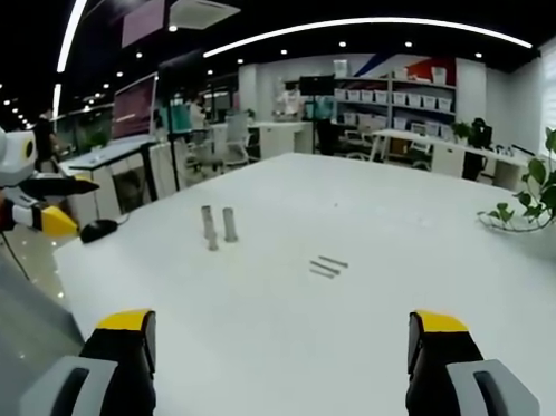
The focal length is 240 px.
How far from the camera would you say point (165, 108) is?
5.887ft

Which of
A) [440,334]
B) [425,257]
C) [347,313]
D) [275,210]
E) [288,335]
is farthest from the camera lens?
[275,210]

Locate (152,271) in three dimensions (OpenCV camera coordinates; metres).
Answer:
(-0.212, 0.108, 0.351)

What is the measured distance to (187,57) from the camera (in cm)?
163.1

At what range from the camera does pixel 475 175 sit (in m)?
2.658

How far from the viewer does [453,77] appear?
3400 millimetres

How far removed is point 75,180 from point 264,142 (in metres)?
3.687

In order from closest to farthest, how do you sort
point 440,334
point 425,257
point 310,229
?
point 440,334, point 425,257, point 310,229

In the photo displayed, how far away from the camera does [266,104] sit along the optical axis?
20.510 ft

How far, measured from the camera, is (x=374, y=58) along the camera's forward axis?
442.0 centimetres

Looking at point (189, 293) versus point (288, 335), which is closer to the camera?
point (288, 335)

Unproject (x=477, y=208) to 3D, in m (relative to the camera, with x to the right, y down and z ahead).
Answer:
(0.629, -0.002, 0.551)

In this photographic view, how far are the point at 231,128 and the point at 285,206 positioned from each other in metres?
2.669

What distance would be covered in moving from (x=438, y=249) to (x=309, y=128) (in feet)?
13.250

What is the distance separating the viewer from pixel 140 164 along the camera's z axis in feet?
6.283

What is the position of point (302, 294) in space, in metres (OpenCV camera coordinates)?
(0.033, 0.119, 0.308)

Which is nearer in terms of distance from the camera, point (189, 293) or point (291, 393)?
point (291, 393)

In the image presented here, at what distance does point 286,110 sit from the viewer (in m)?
4.598

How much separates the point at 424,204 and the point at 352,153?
173.30 inches

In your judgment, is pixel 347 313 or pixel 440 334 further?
pixel 347 313

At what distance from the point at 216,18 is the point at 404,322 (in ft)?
12.705

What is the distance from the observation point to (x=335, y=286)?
12.64 inches

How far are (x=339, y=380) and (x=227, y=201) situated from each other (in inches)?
21.15
